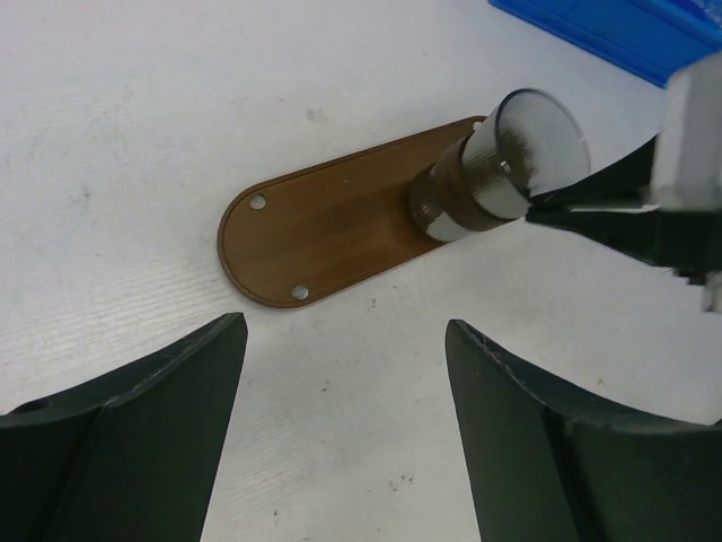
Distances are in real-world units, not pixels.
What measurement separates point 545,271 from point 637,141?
0.227 meters

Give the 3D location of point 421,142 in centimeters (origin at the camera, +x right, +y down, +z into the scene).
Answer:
(5.6, -11.8, 39.3)

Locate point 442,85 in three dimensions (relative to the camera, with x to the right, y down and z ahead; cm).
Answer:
(8.5, -19.2, 44.4)

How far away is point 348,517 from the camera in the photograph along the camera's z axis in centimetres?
35.2

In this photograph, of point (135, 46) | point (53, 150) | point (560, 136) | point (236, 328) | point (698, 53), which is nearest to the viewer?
point (236, 328)

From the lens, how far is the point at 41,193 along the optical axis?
313mm

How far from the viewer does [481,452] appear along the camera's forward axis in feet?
0.348

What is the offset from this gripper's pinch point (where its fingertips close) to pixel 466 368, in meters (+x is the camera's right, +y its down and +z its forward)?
(0.034, 0.008, -0.029)

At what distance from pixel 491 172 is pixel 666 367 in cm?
38.0

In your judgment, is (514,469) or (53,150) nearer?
(514,469)

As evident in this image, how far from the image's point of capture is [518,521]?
0.265ft

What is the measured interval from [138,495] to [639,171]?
219mm

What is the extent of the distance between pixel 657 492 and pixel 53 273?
360mm

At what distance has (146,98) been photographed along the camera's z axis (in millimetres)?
347

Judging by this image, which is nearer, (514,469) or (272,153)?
(514,469)

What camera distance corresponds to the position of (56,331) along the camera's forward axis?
0.305 metres

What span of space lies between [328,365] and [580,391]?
293 mm

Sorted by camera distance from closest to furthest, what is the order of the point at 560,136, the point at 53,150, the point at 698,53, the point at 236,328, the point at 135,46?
1. the point at 236,328
2. the point at 560,136
3. the point at 53,150
4. the point at 135,46
5. the point at 698,53

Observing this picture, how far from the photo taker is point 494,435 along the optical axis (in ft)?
0.311

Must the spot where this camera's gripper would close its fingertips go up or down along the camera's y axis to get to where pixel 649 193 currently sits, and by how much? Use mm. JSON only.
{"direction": "up", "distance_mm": 54}

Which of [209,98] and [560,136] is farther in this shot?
[209,98]

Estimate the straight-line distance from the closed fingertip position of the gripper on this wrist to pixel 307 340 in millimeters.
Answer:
219

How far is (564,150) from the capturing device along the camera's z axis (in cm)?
29.8

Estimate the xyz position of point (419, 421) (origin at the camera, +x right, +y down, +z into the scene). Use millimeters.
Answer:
(52, 126, 384)

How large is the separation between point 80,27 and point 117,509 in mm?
391

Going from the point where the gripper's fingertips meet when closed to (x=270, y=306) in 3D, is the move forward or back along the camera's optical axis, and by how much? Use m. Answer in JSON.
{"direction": "forward", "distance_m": 0.186}

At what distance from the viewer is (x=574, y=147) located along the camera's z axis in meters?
0.293
